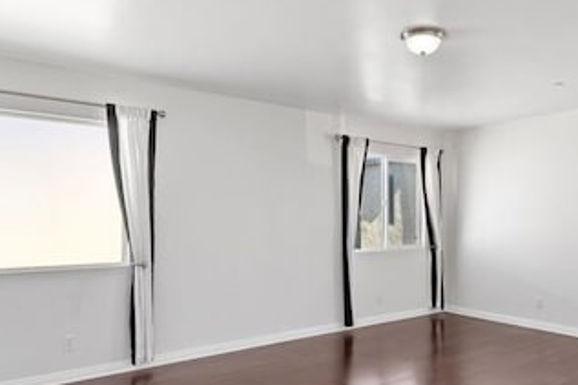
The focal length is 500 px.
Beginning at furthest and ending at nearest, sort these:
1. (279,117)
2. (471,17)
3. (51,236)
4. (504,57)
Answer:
(279,117), (51,236), (504,57), (471,17)

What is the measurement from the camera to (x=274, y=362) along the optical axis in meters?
4.63

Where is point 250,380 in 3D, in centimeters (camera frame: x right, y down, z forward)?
(-27, 154, 416)

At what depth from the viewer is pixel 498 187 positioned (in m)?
5.97

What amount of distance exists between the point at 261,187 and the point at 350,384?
7.60 ft

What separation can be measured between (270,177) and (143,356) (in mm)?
2073

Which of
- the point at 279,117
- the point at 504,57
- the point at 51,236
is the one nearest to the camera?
the point at 504,57

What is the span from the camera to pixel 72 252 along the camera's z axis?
15.1ft

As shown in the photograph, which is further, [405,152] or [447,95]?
[405,152]

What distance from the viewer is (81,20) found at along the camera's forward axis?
3472 millimetres

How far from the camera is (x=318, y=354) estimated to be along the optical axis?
15.6ft

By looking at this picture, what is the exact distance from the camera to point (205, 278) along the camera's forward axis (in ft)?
16.6

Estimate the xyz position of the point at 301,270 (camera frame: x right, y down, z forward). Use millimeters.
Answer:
(185, 875, 5591)

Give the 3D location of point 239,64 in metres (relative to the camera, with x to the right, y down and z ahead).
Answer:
(-0.34, -1.01, 4.22)

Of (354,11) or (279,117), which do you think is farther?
(279,117)

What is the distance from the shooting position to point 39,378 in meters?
4.32

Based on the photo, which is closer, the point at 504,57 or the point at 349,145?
the point at 504,57

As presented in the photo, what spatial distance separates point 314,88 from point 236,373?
8.66ft

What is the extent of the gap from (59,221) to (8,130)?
776mm

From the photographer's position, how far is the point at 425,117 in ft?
19.3

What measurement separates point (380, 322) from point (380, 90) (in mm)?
2898

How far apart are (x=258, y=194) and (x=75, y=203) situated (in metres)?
1.60

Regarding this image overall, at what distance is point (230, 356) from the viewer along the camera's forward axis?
4.90m
